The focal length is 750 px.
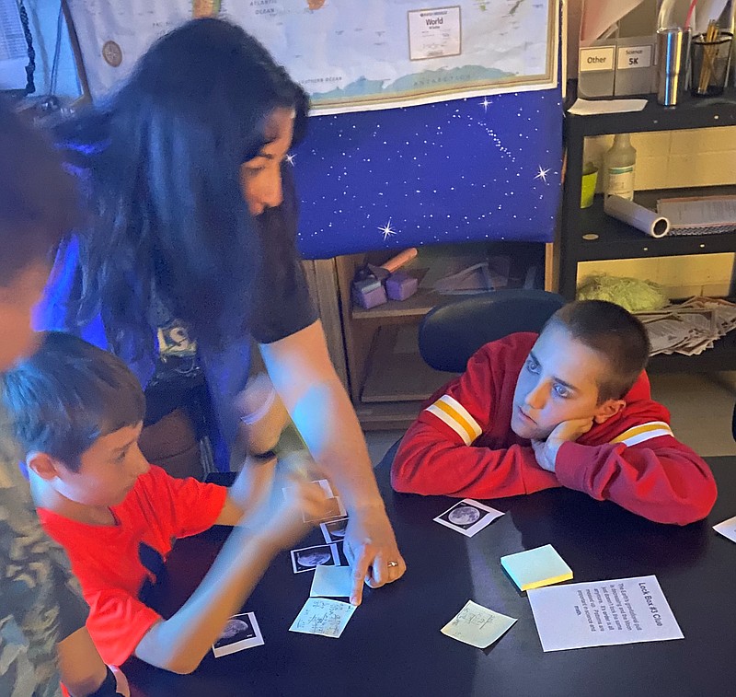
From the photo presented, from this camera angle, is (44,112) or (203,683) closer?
(44,112)

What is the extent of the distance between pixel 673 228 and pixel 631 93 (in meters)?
0.43

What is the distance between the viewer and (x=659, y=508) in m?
1.19

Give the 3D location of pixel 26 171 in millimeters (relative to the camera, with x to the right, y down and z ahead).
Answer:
(-239, -123, 521)

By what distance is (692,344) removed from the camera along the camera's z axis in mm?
2498

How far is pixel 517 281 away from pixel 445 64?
2.78 ft

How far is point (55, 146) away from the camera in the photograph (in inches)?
22.6

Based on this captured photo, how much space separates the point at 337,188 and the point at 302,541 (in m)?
1.09

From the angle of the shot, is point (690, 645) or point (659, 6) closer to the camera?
point (690, 645)

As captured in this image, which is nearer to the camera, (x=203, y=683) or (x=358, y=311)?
(x=203, y=683)

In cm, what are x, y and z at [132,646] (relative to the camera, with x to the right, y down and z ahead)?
(-27, 33, 84)

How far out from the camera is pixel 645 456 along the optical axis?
4.14ft

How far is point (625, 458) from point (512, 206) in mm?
1003

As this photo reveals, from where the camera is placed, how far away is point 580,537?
1196 mm

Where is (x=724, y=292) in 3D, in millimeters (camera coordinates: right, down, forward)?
(1352, -213, 2834)

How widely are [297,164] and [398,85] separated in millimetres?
839

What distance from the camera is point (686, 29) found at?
2.05 m

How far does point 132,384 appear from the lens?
0.69 meters

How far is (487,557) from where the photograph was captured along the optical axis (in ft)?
3.84

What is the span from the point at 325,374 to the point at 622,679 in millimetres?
568

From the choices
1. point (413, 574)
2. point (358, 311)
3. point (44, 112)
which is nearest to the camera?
point (44, 112)

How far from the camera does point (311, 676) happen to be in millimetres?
997

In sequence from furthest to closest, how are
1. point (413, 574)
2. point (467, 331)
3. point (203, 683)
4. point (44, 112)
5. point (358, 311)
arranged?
point (358, 311)
point (467, 331)
point (413, 574)
point (203, 683)
point (44, 112)
